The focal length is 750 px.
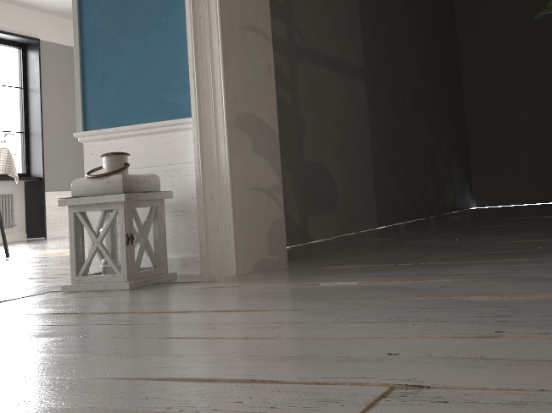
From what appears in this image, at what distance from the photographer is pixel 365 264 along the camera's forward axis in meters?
2.77

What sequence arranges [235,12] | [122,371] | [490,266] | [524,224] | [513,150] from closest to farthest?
[122,371], [490,266], [235,12], [524,224], [513,150]

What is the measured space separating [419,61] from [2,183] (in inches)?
226

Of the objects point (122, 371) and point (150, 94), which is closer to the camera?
point (122, 371)

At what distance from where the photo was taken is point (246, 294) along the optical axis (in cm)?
219

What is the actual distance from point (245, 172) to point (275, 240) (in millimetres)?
343

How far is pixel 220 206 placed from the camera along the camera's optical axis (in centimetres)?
280

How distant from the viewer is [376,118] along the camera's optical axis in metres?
5.61

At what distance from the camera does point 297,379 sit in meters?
1.12

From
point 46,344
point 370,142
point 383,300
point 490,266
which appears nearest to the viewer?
point 46,344

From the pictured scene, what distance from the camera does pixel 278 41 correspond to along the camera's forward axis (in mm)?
4193

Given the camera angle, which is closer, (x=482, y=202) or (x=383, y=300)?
(x=383, y=300)

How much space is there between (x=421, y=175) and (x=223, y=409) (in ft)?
18.8

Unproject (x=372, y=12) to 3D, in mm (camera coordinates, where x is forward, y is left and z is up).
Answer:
(5700, -751, 1514)

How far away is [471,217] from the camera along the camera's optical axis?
19.9 ft

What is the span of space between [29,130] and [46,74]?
0.79 meters

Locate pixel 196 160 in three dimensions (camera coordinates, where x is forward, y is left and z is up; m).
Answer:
(2.81, 0.29, 0.17)

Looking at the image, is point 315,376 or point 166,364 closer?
point 315,376

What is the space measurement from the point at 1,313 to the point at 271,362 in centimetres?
128

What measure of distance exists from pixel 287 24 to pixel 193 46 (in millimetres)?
1632

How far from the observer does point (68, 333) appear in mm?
1791

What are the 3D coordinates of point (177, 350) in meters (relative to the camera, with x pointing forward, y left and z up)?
(1.44, 0.18, -0.26)

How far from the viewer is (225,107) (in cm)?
278
